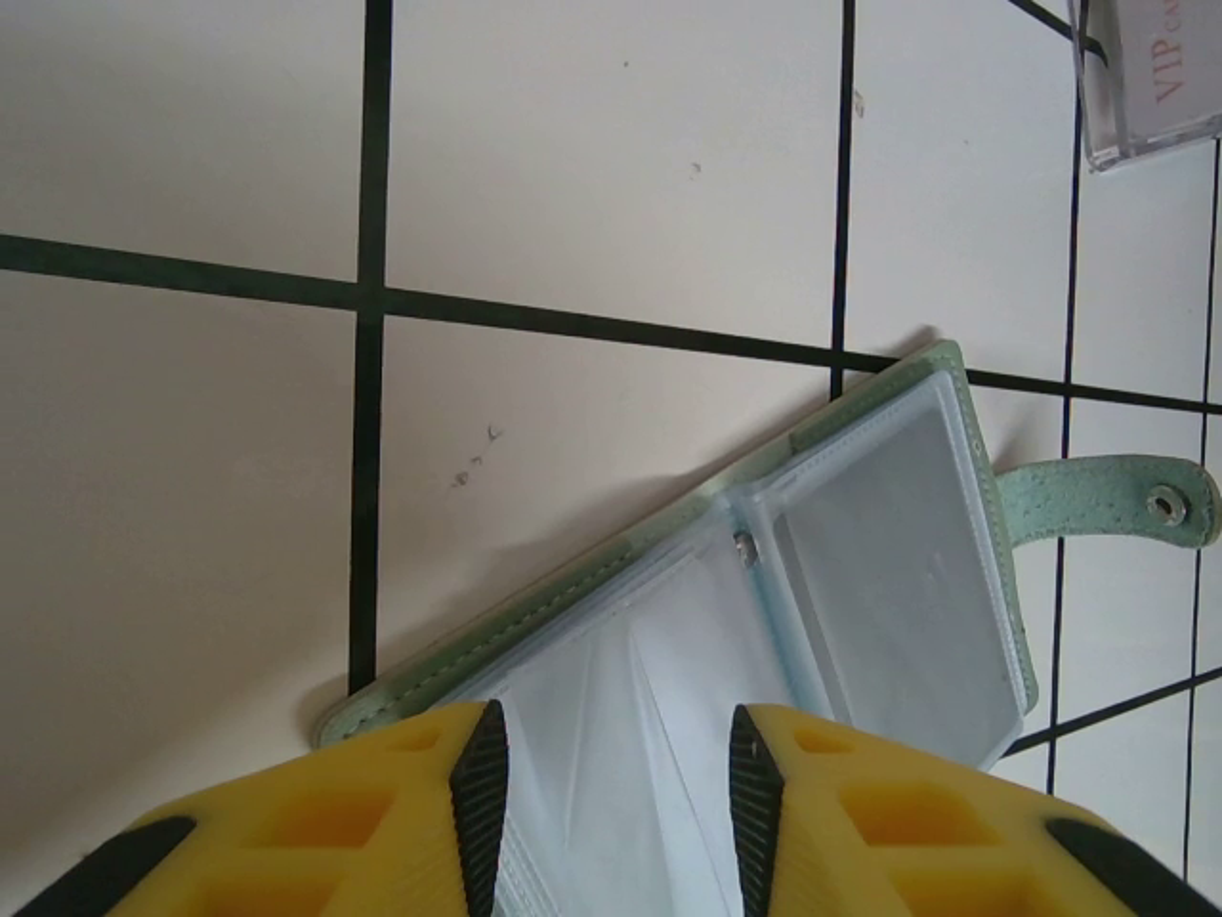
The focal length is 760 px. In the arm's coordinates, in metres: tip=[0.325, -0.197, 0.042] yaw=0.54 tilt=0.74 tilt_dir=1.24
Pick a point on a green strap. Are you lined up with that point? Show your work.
Green strap: pixel (1156, 497)
Spot straight below the gripper: (510, 681)
Gap right in the image ≈ 0.150 m
Gap up in the image ≈ 0.024 m
Image right, in the arm's axes = (cos(yaw), sin(yaw)) = (cos(0.54), sin(0.54)) = (0.858, 0.514)
Image up, in the arm's axes = (-sin(yaw), cos(yaw)) = (-0.514, 0.858)
Move = gap right · image right + gap up · image up = 0.150 · (0.858, 0.514) + 0.024 · (-0.514, 0.858) = (0.116, 0.098) m
Target = tip + move = (0.325, -0.197) + (0.116, 0.098) = (0.441, -0.099) m
Distance to move = √(0.116² + 0.098²) = 0.152 m
Lined up (within 0.02 m)? 0.152 ≥ 0.02, so no
